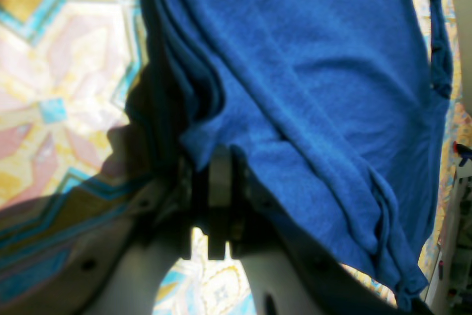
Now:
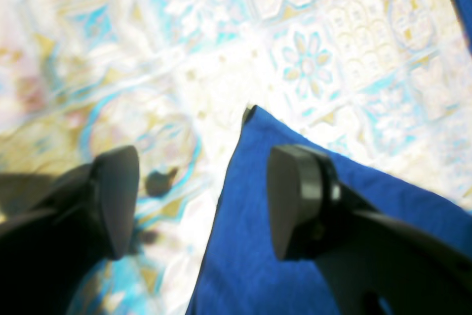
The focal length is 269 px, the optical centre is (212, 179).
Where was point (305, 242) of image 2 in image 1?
on the gripper
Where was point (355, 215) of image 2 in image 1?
on the gripper
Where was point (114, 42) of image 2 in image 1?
out of view
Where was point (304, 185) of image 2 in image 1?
moved
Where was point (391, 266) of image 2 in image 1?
on the gripper
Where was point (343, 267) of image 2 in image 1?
on the gripper
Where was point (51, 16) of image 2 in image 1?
out of view
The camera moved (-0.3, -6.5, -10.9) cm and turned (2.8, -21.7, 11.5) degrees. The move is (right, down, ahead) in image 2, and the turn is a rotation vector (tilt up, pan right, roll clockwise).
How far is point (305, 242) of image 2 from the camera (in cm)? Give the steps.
Match in image 1: it moves with the camera, so can't triangulate
Depth ≈ 8.4 cm
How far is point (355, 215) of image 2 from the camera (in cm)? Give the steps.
Match in image 1: it moves with the camera, so can't triangulate
Depth ≈ 7.2 cm
